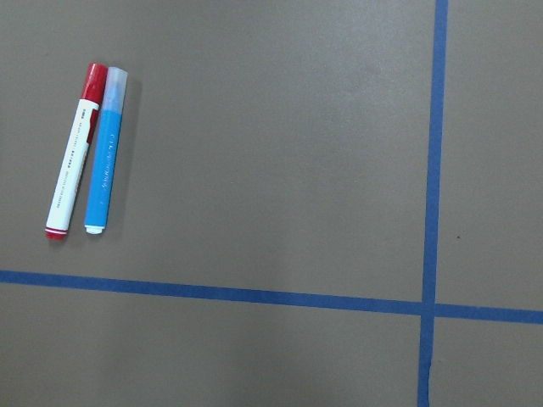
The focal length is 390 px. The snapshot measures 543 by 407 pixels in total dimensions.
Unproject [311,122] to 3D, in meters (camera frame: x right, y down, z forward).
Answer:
(0.033, -0.065, 0.318)

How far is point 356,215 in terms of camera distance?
31.0cm

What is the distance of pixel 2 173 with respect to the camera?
324 mm

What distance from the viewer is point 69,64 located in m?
0.33

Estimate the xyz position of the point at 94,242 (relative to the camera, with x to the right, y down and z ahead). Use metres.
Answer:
(-0.143, 0.032, 0.317)

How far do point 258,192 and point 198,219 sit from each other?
0.174ft

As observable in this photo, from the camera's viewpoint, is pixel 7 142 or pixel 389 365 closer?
pixel 389 365

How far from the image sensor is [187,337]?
308 millimetres

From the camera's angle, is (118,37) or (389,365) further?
(118,37)

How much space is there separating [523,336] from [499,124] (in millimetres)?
166

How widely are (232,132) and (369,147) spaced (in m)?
0.11

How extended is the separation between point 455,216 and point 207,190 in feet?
0.65

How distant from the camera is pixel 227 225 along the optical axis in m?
0.31

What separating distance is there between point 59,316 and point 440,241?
12.13 inches

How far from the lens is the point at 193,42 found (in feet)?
1.08

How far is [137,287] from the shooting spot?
312 millimetres

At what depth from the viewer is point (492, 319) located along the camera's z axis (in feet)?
0.98

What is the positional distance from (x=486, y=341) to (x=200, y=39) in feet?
1.09

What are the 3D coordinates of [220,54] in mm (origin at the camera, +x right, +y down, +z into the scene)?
(-43, -123, 326)

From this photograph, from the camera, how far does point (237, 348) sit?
1.002 ft
